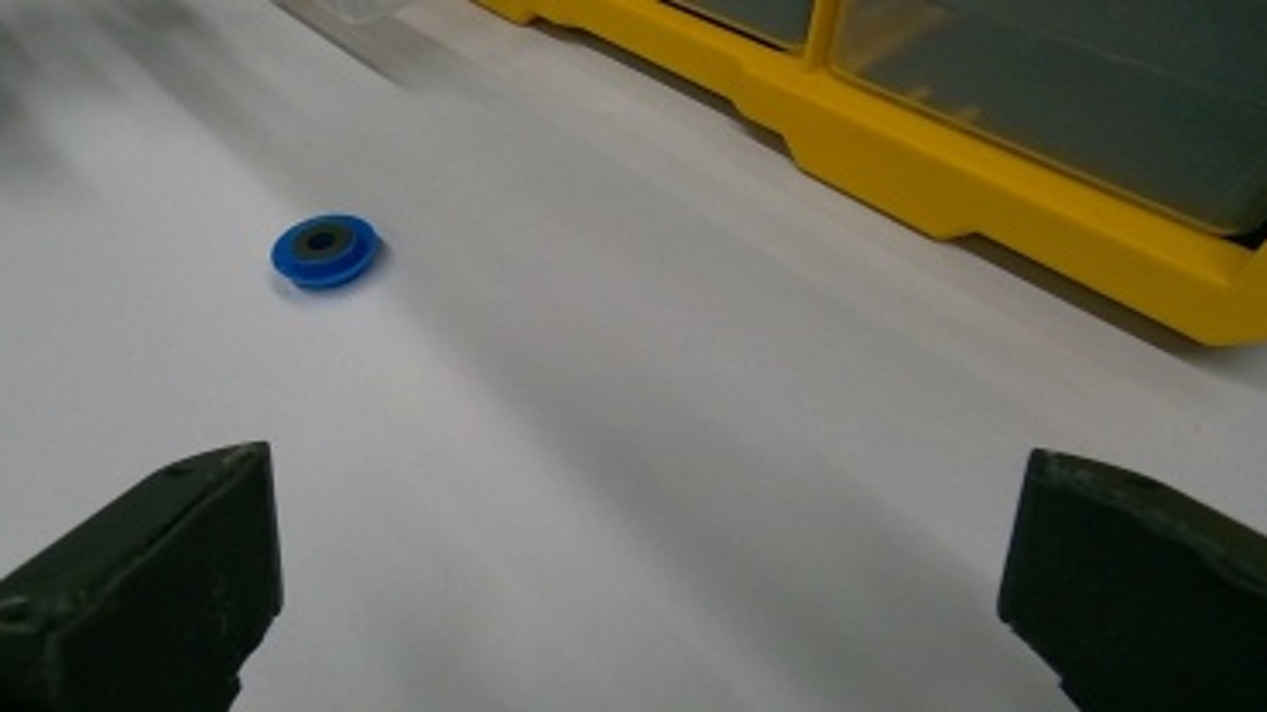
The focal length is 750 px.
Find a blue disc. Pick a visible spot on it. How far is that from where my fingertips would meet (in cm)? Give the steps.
Where the fingertips would meet: at (622, 454), depth ~ 11.2 cm
Blue disc: at (327, 248), depth ~ 21.6 cm
Ahead = object depth - fingertip depth = 21.6 - 11.2 = 10.4 cm
Right of the fingertips ~ -7.7 cm
Down from the fingertips ~ -5.4 cm
Straight-line distance = sqrt(ahead**2 + right**2 + down**2) = sqrt(10.4**2 + (-7.7)**2 + (-5.4)**2) = 14.0 cm
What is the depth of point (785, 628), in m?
0.141
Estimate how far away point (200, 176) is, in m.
0.247
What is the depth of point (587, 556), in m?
0.153
